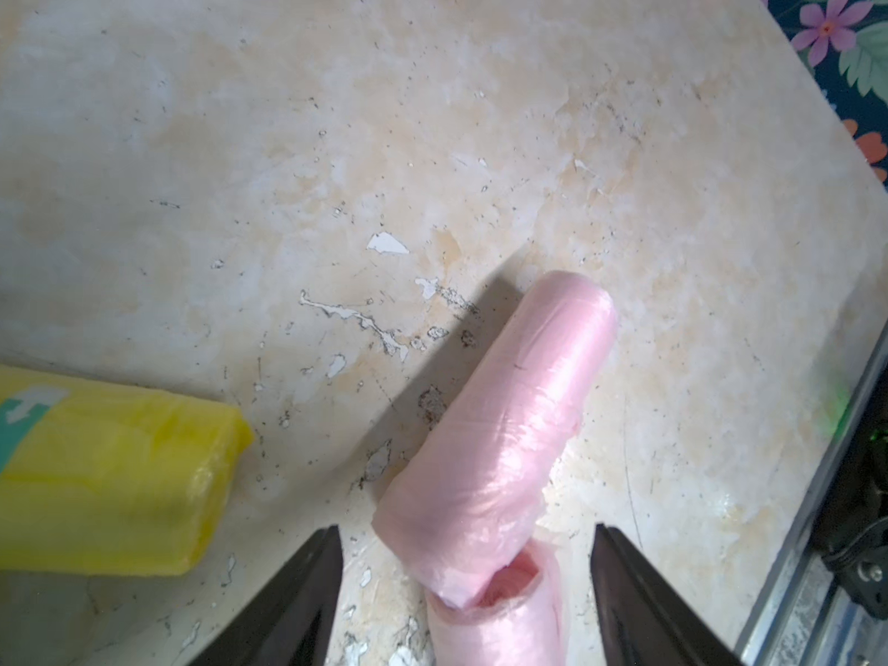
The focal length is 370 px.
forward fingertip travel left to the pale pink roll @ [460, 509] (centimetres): 3.2
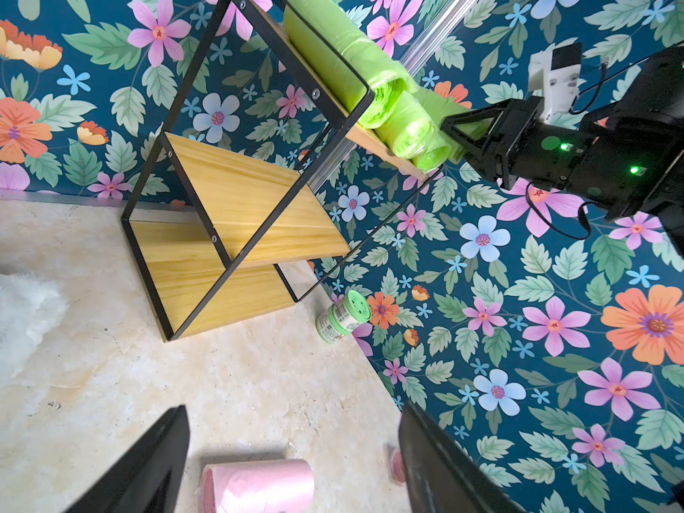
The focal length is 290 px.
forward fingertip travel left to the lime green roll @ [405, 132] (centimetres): 24.2
